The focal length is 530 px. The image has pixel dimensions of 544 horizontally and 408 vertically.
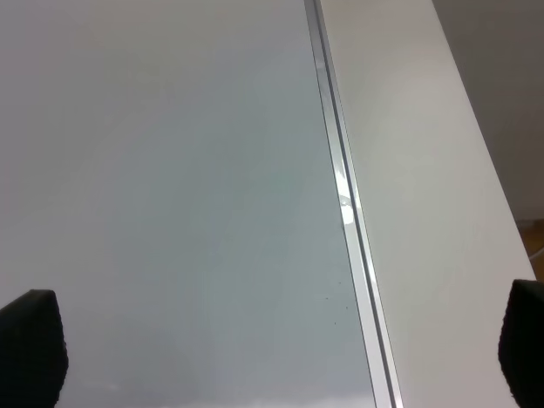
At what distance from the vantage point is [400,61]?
1.958 feet

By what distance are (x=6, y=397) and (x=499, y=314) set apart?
40.4 cm

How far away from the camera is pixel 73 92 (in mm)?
521

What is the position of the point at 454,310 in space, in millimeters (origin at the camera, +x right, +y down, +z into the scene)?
(144, 84, 421)

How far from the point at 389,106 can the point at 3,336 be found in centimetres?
50.2

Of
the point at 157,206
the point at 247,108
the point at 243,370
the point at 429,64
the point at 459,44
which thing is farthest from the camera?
the point at 459,44

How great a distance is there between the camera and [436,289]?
0.431 meters

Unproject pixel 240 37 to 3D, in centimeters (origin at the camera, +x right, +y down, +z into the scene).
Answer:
(-3.5, -18.5, 59.3)

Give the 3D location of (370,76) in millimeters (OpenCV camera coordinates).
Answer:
(107, -138, 576)

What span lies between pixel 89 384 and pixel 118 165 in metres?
0.194

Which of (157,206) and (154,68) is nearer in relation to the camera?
(157,206)

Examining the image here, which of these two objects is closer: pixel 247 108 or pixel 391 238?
pixel 391 238

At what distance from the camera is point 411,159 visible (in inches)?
20.11

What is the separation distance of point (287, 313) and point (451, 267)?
0.146m

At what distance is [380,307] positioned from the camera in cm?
41.7

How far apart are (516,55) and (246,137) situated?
23.83 inches

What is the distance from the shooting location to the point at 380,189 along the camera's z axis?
48.5cm

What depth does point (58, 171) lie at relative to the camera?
1.523 feet

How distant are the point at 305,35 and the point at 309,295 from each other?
12.81 inches

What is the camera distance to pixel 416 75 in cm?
58.5

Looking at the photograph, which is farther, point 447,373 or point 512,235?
point 512,235

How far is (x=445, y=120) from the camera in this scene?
547 mm

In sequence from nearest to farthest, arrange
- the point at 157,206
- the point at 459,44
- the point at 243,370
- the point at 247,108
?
1. the point at 243,370
2. the point at 157,206
3. the point at 247,108
4. the point at 459,44
